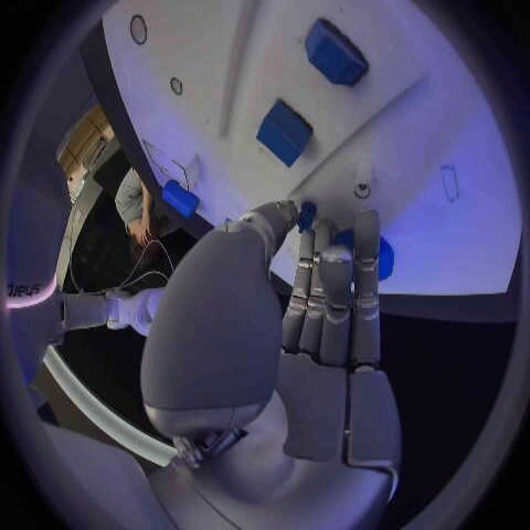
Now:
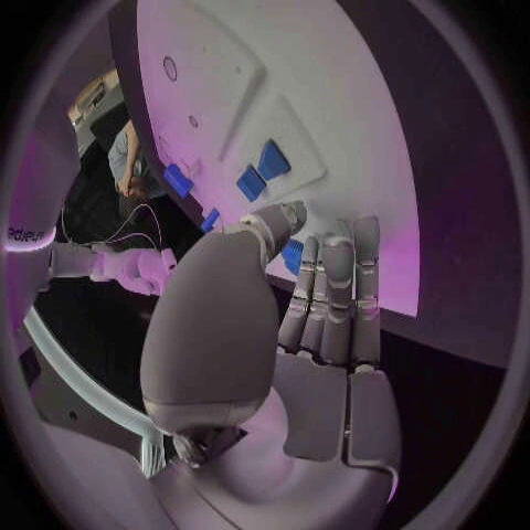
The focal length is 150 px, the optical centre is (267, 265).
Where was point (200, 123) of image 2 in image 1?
[185, 80]
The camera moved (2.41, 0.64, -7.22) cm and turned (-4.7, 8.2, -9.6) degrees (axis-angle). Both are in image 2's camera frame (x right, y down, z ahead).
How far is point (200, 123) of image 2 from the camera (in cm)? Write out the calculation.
In image 1: (185, 80)
Lens distortion: too large to triangulate
Depth: about 11.6 cm
